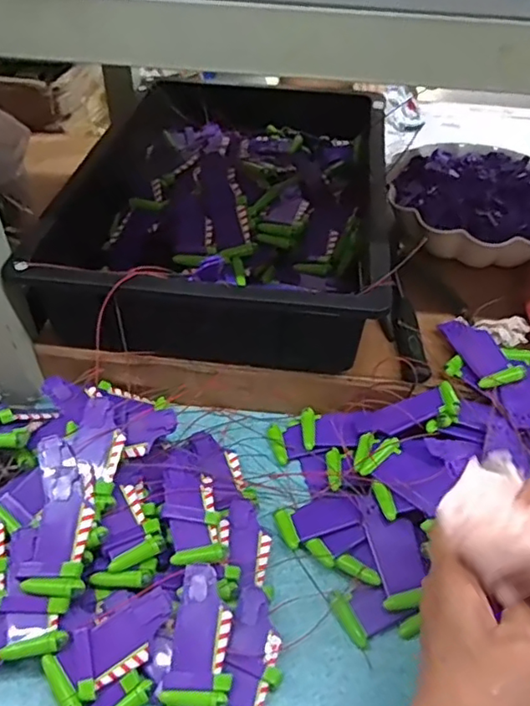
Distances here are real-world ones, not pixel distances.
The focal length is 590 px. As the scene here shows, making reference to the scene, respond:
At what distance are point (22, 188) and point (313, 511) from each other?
0.493m

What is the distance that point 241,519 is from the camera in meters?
0.467

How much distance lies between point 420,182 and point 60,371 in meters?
0.440

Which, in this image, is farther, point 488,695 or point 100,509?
point 100,509

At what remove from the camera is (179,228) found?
0.614 meters

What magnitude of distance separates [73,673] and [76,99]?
800 mm

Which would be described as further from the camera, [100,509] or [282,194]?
[282,194]

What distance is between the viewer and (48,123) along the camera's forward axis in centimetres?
85.8

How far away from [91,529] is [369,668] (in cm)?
22.2

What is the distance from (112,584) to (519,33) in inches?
17.39

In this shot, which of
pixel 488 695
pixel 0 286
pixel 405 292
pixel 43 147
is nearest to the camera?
pixel 488 695

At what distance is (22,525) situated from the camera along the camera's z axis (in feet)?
1.429

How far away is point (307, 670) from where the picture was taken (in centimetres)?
40.6

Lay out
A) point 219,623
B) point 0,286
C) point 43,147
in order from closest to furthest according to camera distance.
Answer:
point 219,623 → point 0,286 → point 43,147

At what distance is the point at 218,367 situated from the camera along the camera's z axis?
0.543 meters

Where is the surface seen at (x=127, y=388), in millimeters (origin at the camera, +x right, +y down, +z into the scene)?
(-133, 34, 562)

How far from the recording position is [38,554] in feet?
1.345

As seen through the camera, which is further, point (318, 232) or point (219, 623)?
point (318, 232)

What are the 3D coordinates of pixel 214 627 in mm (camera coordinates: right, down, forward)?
(-35, 190, 398)

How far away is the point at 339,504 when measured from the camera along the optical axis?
1.559 ft

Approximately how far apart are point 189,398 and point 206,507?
13.1 centimetres

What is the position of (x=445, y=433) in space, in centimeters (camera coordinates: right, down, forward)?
(15.2, 6.8, 49.2)

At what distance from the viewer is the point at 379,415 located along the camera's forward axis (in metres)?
0.529
